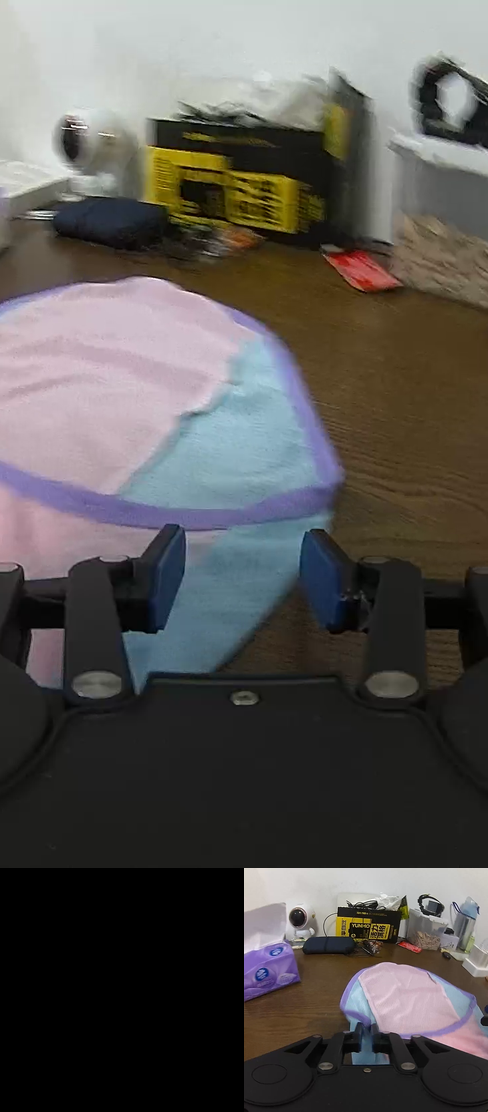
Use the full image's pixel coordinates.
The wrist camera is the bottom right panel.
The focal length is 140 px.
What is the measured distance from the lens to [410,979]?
0.29 metres

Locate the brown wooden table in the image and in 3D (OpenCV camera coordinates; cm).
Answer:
(288, 1018), at (-12.3, 4.5, 19.6)

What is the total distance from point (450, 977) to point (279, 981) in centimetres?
40.4

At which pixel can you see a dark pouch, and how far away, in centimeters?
[328, 945], 34.7 centimeters

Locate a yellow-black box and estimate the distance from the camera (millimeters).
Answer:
[369,928], 389 millimeters

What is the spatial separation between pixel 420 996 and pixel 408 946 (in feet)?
0.79

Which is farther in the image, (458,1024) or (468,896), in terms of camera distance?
(468,896)

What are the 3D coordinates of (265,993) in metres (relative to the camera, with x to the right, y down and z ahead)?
(-0.199, 0.007, 0.226)

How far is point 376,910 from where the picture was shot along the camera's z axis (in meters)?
0.35

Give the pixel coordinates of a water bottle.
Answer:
(466,924)

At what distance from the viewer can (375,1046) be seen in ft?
0.33

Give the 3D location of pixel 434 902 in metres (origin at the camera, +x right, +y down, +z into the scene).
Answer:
(0.225, -0.291, 0.360)

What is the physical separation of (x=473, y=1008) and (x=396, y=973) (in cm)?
19.1

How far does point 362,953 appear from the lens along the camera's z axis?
36.9 centimetres

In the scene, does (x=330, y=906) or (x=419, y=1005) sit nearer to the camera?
(x=419, y=1005)

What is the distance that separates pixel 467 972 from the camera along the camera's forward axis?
1.198ft

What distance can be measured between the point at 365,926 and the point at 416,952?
17.8 cm

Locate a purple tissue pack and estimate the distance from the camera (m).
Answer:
(264, 973), 0.201 m

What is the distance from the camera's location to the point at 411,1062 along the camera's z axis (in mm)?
61

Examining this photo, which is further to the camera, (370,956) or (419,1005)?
(370,956)

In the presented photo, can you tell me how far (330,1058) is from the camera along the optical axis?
0.215 ft

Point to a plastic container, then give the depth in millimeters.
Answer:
(426,932), 400 millimeters

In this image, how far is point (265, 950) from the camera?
0.20 m
